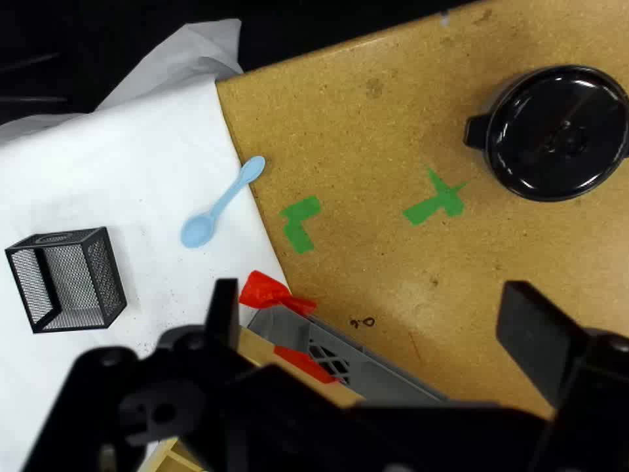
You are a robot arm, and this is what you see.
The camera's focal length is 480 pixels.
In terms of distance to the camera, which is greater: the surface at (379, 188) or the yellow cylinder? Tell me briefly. I can't see the yellow cylinder here.
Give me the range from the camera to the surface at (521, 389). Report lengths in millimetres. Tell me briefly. Estimated at 627 mm.
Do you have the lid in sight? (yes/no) yes
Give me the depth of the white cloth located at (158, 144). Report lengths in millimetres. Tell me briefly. Depth: 549 mm.
